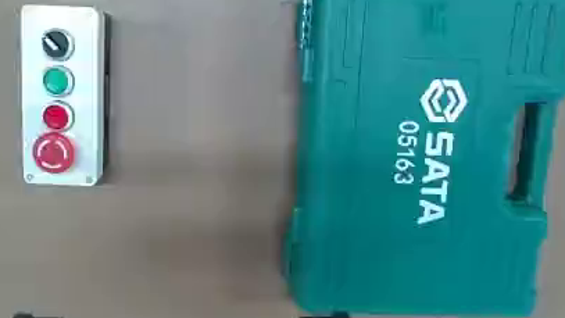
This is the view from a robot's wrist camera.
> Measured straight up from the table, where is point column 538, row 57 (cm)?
6.5 cm
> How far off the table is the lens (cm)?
57.6 cm
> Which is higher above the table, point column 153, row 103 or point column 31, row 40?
point column 31, row 40
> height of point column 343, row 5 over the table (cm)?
6.7 cm
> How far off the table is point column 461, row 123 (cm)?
6.6 cm
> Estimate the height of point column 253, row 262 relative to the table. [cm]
0.0 cm
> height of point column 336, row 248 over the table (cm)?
7.0 cm
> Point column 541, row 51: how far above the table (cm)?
6.5 cm
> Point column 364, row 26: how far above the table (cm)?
6.8 cm
